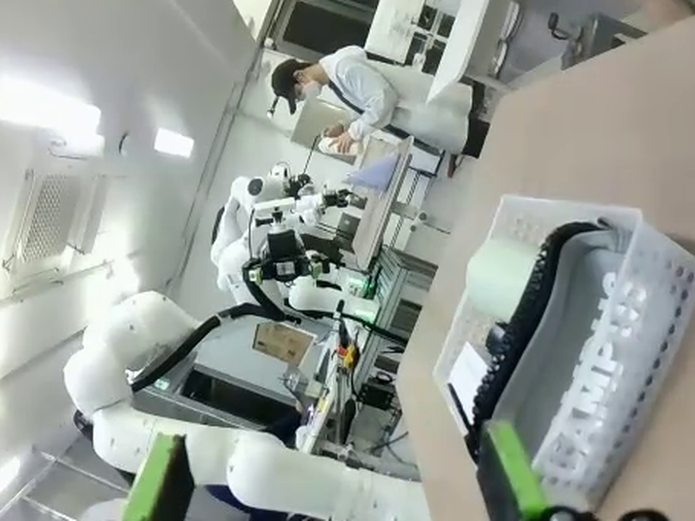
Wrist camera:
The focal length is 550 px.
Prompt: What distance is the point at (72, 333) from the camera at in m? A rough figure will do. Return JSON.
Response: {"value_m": 3.7}

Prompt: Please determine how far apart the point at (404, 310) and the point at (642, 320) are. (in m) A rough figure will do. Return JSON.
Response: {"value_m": 2.4}

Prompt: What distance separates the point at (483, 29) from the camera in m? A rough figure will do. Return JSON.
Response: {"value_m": 1.6}

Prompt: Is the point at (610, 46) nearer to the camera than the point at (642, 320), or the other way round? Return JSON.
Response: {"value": "point at (642, 320)"}

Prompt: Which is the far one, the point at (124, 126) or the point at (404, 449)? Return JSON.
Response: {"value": "point at (124, 126)"}

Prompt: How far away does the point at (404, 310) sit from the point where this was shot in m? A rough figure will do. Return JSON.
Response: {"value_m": 2.7}

